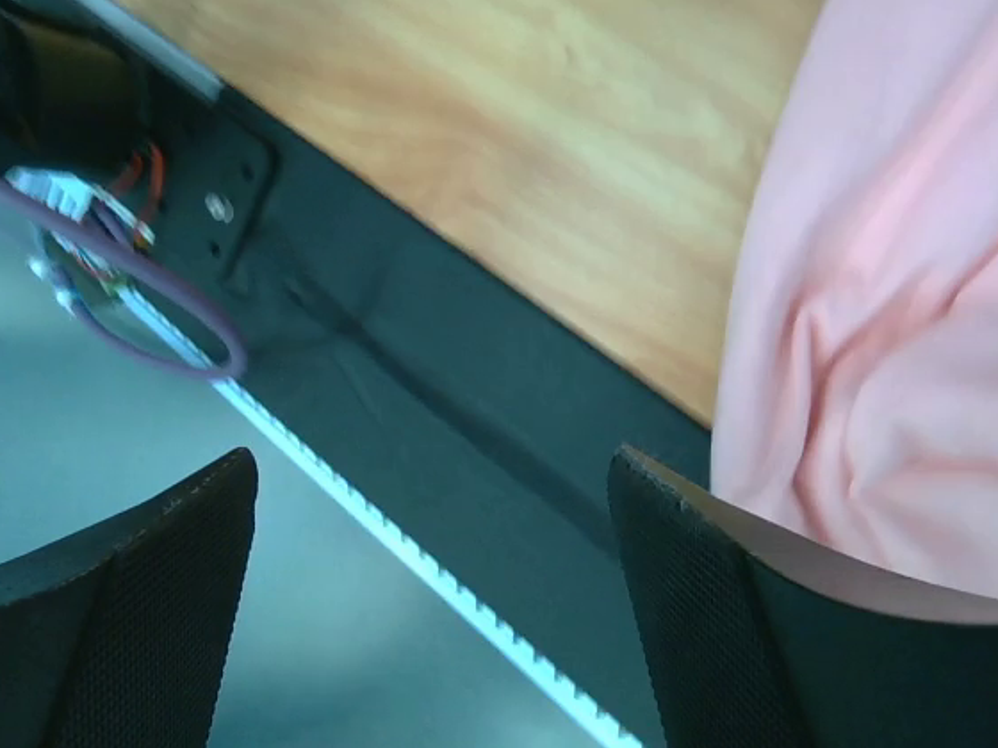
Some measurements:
Find: distance between gripper tips and the cloth located at [865, 430]. Give it in mm. Leave out the unit. -> 158
